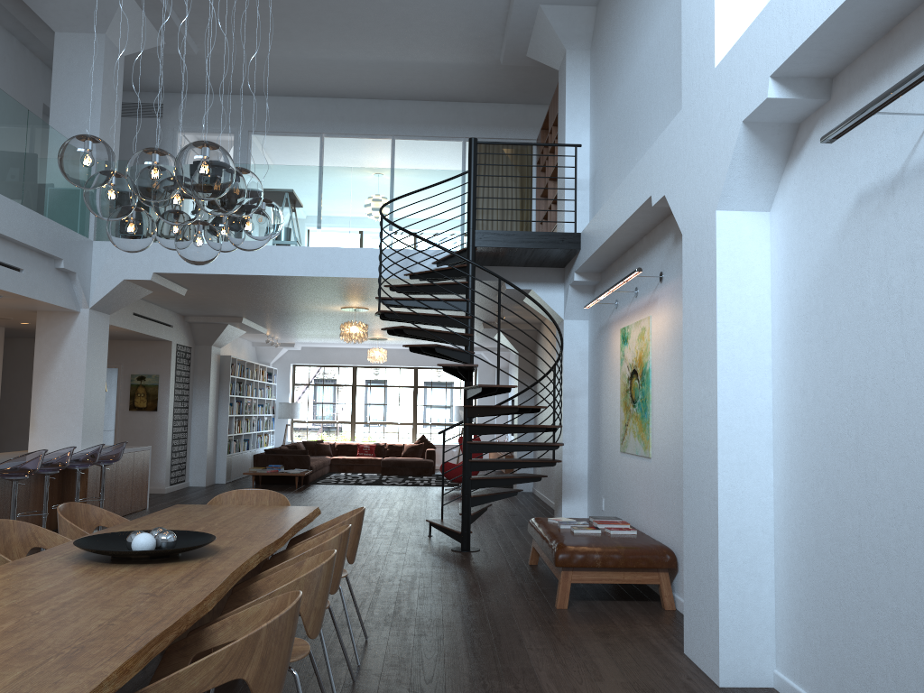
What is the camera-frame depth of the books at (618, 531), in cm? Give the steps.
Edge pixels: (604, 531), (637, 531)
Real span across the view ≈ 26.5 cm
Span in pixels = 637 - 604 = 33 px
Focal length ≈ 800 px
Distance = focal length * real span / span in pixels = 800 * 26.5 / 33 = 642.4 cm
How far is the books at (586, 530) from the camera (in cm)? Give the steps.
Edge pixels: (571, 530), (601, 531)
Real span across the view ≈ 24.7 cm
Span in pixels = sqrt((601 - 571)^2 + (531 - 530)^2) = 30 px
Distance = focal length * real span / span in pixels = 800 * 24.7 / 30 = 658.7 cm
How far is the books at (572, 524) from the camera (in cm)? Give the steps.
Edge pixels: (559, 525), (588, 523)
Real span across the view ≈ 25.2 cm
Span in pixels = sqrt((588 - 559)^2 + (525 - 523)^2) = 29 px
Distance = focal length * real span / span in pixels = 800 * 25.2 / 29 = 695.2 cm
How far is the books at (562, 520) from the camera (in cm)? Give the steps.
Edge pixels: (547, 520), (576, 520)
Real span across the view ≈ 25.4 cm
Span in pixels = 576 - 547 = 29 px
Distance = focal length * real span / span in pixels = 800 * 25.4 / 29 = 700.7 cm
